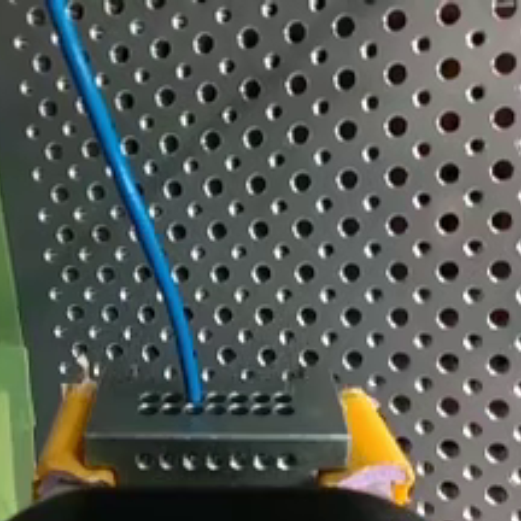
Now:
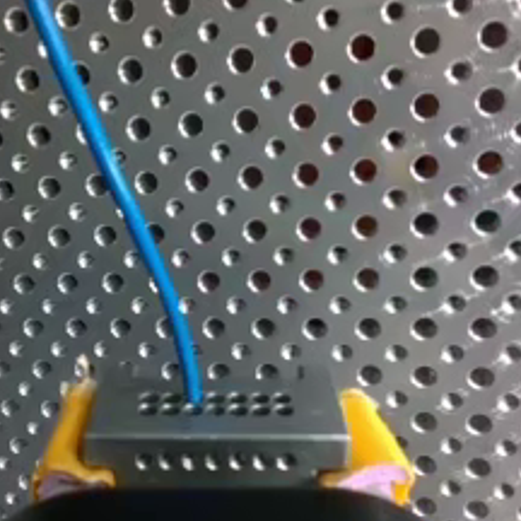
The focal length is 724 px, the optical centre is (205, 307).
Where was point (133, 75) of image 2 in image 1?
[308, 317]
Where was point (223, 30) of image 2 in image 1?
[385, 294]
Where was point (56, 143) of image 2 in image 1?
[240, 362]
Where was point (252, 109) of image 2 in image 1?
[404, 352]
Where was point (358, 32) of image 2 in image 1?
[495, 306]
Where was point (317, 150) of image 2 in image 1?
[457, 388]
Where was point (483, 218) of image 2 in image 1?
out of view
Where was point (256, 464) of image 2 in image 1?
moved
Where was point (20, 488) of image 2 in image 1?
out of view
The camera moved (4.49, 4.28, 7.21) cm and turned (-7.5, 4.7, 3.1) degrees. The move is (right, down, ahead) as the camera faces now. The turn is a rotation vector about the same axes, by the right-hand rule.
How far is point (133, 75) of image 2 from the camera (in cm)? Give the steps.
Match in image 1: (308, 317)
Lens distortion: small
Corrected for the turn = (308, 317) rotated by (7.5, -4.7, -3.1) degrees = (246, 218)
Parallax in y = 218 - 75 = 143 px
Pixels from centre = 218 - 307 = -89 px
Depth = (focal length * move down - pixels from centre * move ahead) / parallax = (724 * 4.28 - (-89) * 7.21) / 143 = (3098.72 - (-641.69)) / 143 = 3740.41 / 143 = 26.2 cm
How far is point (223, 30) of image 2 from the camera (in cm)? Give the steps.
Match in image 1: (385, 294)
Lens distortion: small
Corrected for the turn = (385, 294) rotated by (7.5, -4.7, -3.1) degrees = (321, 191)
Parallax in y = 191 - 30 = 161 px
Pixels from centre = 191 - 307 = -116 px
Depth = (focal length * move down - pixels from centre * move ahead) / parallax = (724 * 4.28 - (-116) * 7.21) / 161 = (3098.72 - (-836.36)) / 161 = 3935.08 / 161 = 24.4 cm
